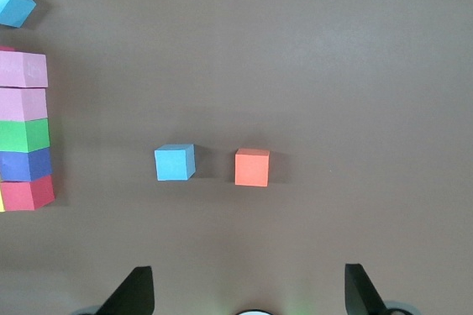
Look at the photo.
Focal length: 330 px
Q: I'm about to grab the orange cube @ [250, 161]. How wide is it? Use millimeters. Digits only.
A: 62
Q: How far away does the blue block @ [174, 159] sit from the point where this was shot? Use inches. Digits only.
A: 24.0
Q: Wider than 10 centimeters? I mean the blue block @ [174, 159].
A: No.
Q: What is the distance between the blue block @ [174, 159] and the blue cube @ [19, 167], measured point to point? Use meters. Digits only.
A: 0.308
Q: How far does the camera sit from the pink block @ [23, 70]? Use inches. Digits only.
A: 23.5
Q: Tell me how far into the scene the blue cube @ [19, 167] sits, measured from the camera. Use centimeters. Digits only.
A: 62.5
